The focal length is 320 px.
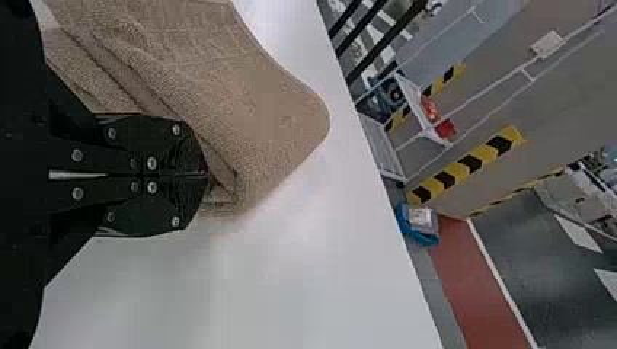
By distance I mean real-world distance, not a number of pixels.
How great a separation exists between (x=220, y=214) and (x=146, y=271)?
6.8cm

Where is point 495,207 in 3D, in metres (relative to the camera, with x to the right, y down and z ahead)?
(2.070, 0.387, 3.567)

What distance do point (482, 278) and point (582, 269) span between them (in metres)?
3.43

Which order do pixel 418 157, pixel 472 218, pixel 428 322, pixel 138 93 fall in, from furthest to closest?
pixel 472 218
pixel 418 157
pixel 428 322
pixel 138 93

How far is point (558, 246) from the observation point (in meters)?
4.35

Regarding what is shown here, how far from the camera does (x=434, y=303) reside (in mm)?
1785

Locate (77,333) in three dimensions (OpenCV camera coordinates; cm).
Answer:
(-11.7, 8.0, 15.6)

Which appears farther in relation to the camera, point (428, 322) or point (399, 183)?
point (399, 183)

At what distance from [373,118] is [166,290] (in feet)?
8.37

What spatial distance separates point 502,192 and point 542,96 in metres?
0.87

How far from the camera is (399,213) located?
200.5 cm

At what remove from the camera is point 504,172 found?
2086 mm

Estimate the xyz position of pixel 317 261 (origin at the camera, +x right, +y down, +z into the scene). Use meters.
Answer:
(0.004, 0.077, 0.278)

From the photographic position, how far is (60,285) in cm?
16.2

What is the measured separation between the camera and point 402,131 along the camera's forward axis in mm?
2402

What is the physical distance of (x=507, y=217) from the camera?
11.847ft

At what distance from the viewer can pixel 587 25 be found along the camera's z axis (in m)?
1.41

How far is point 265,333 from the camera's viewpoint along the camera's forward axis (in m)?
0.21

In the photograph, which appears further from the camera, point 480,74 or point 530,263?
point 530,263

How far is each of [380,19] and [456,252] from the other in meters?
4.42

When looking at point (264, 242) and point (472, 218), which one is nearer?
point (264, 242)

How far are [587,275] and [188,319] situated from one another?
232.22 inches

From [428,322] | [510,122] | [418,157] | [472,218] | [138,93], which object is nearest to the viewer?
[138,93]
